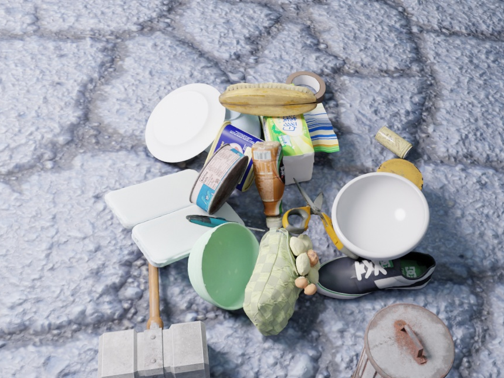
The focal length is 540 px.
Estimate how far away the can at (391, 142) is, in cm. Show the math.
Edges: (377, 131), (408, 152)
Physical size ≈ 8.3 cm
Size in pixels = sqrt((408 - 377)^2 + (152 - 131)^2) = 37 px
Distance from the camera = focal length * physical size / size in pixels = 540 * 8.3 / 37 = 121.1 cm
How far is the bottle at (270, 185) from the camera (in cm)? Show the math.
Edges: (266, 141), (274, 228)
Physical size ≈ 16.7 cm
Size in pixels = sqrt((274 - 266)^2 + (228 - 141)^2) = 87 px
Distance from the camera = focal length * physical size / size in pixels = 540 * 16.7 / 87 = 103.7 cm
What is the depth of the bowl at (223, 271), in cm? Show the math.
Edges: (234, 222), (209, 303)
Physical size ≈ 14.9 cm
Size in pixels = sqrt((234 - 209)^2 + (303 - 222)^2) = 85 px
Distance from the camera = focal length * physical size / size in pixels = 540 * 14.9 / 85 = 94.7 cm
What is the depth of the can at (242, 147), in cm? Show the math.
Edges: (262, 140), (236, 188)
Physical size ≈ 10.8 cm
Size in pixels = sqrt((262 - 236)^2 + (188 - 140)^2) = 55 px
Distance from the camera = focal length * physical size / size in pixels = 540 * 10.8 / 55 = 106.0 cm
